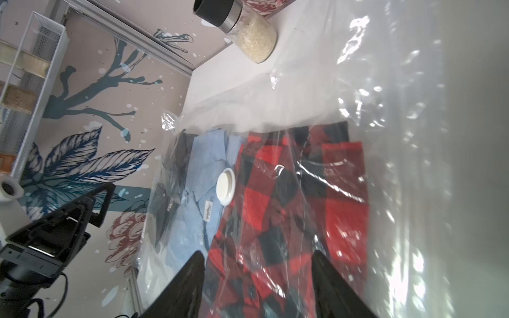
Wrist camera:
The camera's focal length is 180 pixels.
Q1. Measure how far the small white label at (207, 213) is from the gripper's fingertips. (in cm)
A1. 22.6 cm away.

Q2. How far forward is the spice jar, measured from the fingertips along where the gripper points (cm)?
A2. Still 27.2 cm.

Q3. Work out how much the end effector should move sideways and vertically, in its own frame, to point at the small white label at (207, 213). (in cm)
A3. Move 8.1 cm left and 12.7 cm down.

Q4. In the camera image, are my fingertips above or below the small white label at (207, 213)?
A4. The fingertips appear below the small white label at (207, 213) in the camera image.

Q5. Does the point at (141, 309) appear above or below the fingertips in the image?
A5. The point at (141, 309) appears below the fingertips in the image.

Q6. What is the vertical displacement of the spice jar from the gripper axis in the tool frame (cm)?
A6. Estimate: 13.5 cm up.

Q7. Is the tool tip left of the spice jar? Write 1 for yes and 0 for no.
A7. 0

